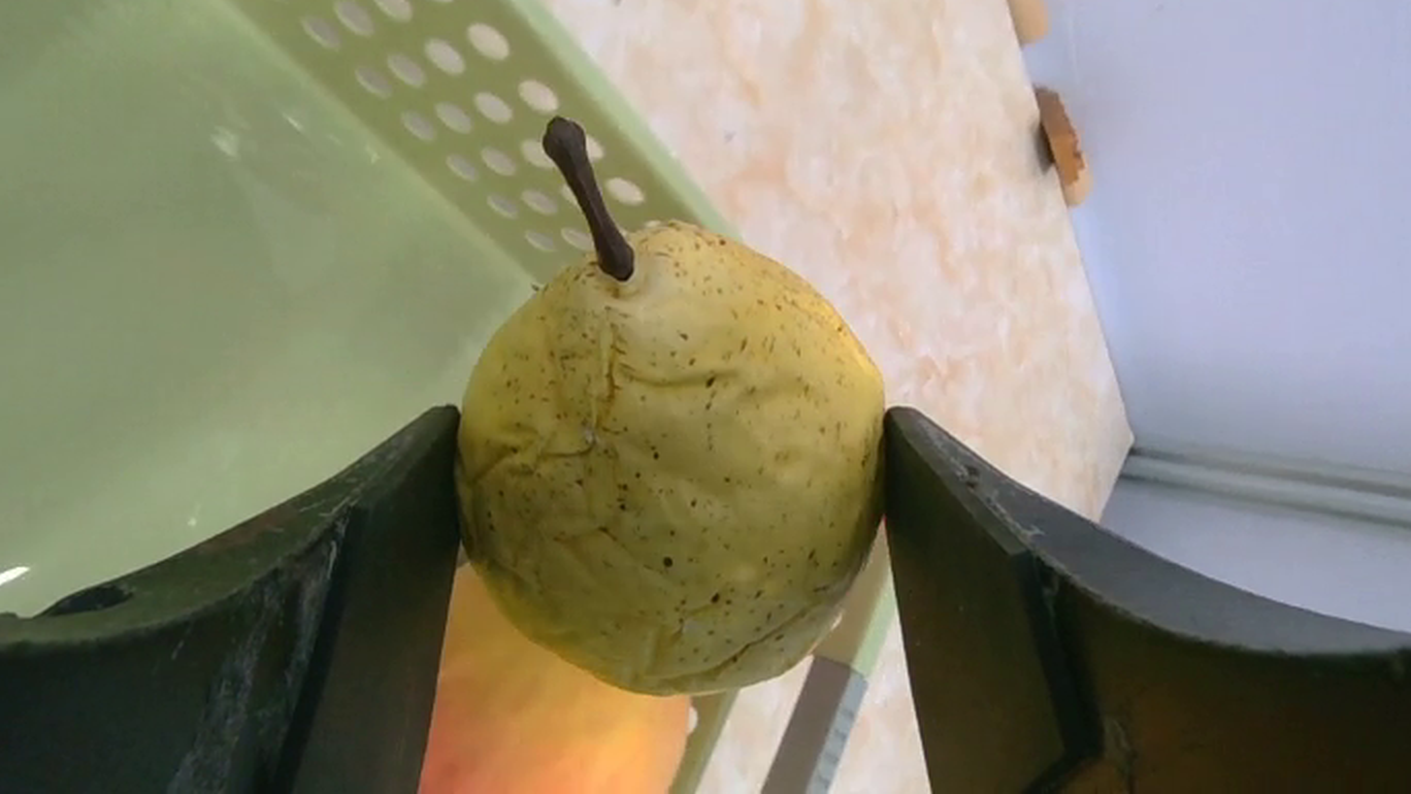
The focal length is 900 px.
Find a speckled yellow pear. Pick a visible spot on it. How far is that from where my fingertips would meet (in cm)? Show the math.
Where the fingertips would meet: pixel (678, 428), depth ~ 14.9 cm
Speckled yellow pear: pixel (673, 452), depth ~ 11.6 cm
Ahead = object depth - fingertip depth = 11.6 - 14.9 = -3.3 cm
Right of the fingertips ~ 0.0 cm
Down from the fingertips ~ -0.1 cm
Distance = sqrt(ahead**2 + right**2 + down**2) = sqrt((-3.3)**2 + 0.0**2 + (-0.1)**2) = 3.3 cm
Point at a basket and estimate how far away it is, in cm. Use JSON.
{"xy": [137, 217], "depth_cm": 19.3}
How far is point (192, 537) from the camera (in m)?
0.20
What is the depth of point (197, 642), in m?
0.06
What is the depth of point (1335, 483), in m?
0.59
